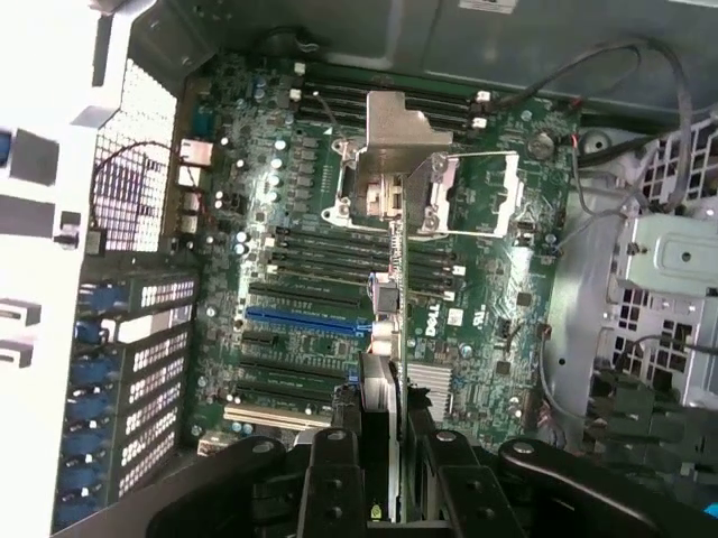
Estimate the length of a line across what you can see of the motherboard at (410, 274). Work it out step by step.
Physical size ≈ 29.0 cm
Edge pixels: (193, 250), (551, 290)
Apparent size = √((551 − 193)² + (290 − 250)²) = 360 px
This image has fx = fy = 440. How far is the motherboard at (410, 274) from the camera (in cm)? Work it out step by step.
Distance from the camera = focal length × physical size / apparent size = 440 × 29.0 / 360 = 35.4 cm
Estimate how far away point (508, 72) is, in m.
0.32
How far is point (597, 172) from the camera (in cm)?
36.7
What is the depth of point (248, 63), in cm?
35.1
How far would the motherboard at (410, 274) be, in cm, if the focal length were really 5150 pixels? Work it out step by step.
Distance from the camera = focal length × physical size / apparent size = 5150 × 29.0 / 360 = 414.9 cm
